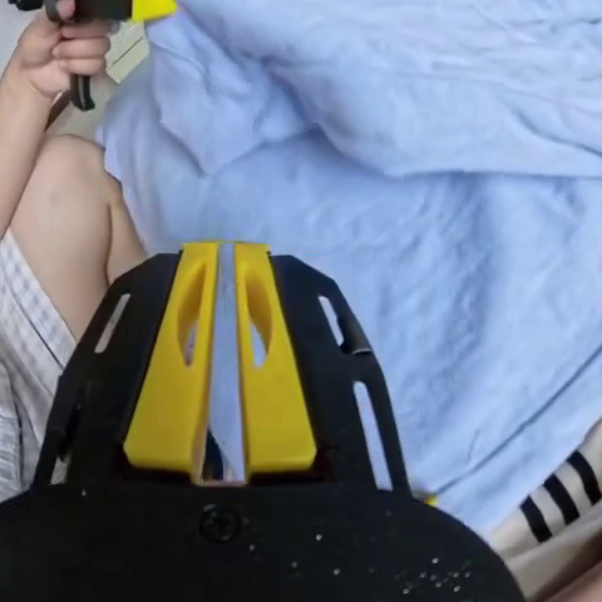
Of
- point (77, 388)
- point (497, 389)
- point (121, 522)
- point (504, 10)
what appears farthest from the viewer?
point (504, 10)

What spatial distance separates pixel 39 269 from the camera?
34.8 cm

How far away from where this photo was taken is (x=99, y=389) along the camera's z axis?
67 mm

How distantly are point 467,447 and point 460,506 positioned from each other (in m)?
0.027

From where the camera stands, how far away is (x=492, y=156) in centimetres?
17.9

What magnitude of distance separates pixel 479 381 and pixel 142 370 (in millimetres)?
146

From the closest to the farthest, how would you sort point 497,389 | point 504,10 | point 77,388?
point 77,388 → point 497,389 → point 504,10

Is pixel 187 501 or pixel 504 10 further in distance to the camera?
pixel 504 10

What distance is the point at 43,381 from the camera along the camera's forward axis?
372 millimetres

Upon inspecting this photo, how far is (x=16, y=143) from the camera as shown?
0.849 ft

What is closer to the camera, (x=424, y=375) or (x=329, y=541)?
(x=329, y=541)

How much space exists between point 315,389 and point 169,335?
3.6 cm

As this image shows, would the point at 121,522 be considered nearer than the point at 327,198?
Yes

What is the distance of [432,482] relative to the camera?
15.2 cm

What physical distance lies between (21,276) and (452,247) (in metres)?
0.444

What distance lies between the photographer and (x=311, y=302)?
0.097 metres

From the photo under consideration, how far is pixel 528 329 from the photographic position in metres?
0.155

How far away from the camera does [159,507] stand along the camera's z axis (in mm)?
48

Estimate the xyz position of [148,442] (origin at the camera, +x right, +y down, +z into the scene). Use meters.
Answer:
(-0.028, 0.028, 0.062)

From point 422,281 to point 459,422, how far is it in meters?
0.070

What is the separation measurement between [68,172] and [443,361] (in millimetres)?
412

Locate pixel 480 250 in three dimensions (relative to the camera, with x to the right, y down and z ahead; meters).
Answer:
(0.093, -0.023, 0.172)

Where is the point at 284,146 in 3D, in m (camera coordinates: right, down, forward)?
(-0.010, -0.111, 0.242)
